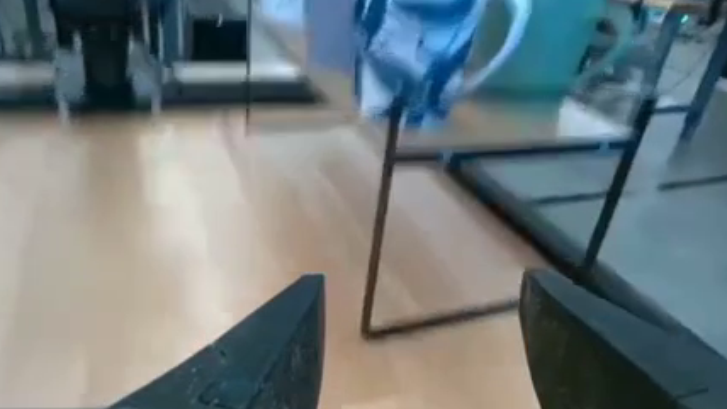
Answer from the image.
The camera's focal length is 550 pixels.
1. Range to the spot at pixel (172, 331)?
about 38 centimetres
2. what is distance of the spot at pixel (488, 338) to the camera
about 41 centimetres
3. Can you tell if the spot at pixel (112, 199) is more than 80 centimetres away from the camera?
no
4. Give me the range from the camera to the spot at pixel (67, 252).
about 45 centimetres
5. What distance separates the spot at pixel (112, 199) from the spot at pixel (65, 189)?
about 5 centimetres
6. What's the camera's distance to the spot at pixel (583, 216)?
about 54 centimetres
